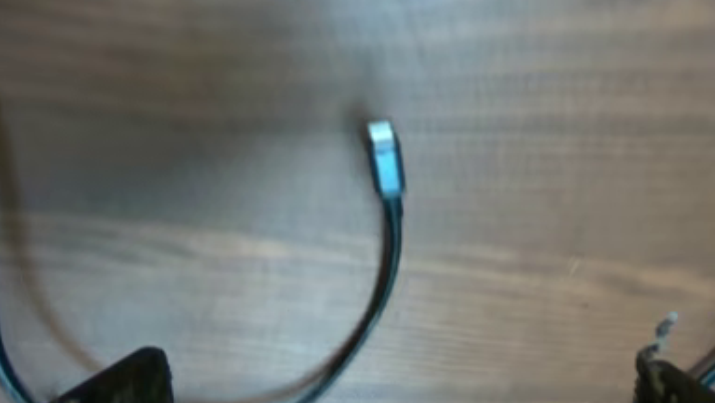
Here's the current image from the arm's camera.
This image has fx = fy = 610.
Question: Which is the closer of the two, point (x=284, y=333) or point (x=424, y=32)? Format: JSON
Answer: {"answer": "point (x=424, y=32)"}

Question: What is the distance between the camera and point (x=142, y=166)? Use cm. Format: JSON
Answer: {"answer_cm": 21.5}

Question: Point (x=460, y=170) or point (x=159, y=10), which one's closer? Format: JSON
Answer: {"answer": "point (x=159, y=10)"}

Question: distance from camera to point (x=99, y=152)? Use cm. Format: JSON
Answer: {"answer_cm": 21.0}

